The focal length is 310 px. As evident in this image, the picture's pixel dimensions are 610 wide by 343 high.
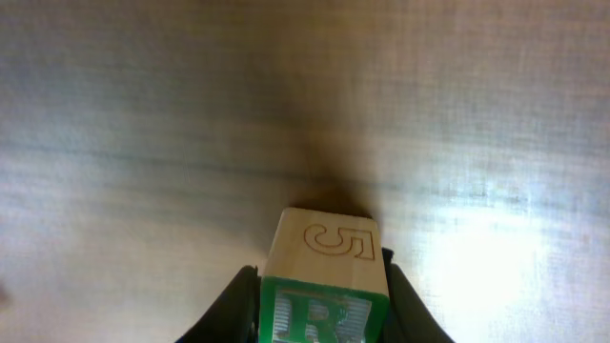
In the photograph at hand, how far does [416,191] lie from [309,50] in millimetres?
52

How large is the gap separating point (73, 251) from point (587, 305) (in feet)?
0.629

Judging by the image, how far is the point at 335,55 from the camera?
7.8 cm

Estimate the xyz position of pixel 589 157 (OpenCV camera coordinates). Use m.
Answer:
(0.078, -0.003, 0.083)

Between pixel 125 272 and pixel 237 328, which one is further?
pixel 125 272

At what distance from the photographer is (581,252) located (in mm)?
98

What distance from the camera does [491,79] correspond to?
77 millimetres

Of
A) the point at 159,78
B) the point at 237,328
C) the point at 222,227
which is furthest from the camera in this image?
the point at 222,227

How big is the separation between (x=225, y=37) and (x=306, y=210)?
0.055 metres

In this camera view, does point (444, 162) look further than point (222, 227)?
No

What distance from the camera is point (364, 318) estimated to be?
73 millimetres

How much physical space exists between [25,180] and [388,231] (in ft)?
0.418

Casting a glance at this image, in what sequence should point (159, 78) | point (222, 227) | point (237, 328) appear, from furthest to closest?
point (222, 227) > point (159, 78) > point (237, 328)

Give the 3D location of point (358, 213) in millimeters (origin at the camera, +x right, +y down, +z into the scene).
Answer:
(18, 14, 100)

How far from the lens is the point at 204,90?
86mm

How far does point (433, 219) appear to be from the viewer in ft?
0.320

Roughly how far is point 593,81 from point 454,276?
0.070 meters

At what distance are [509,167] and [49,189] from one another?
0.494 ft

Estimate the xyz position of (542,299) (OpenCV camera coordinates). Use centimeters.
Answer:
(8.5, 4.6, 10.8)

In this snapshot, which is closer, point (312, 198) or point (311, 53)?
point (311, 53)

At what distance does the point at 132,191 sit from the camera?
105 mm

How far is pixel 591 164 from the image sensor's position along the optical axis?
8.4 centimetres

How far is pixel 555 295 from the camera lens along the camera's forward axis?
10.7 cm
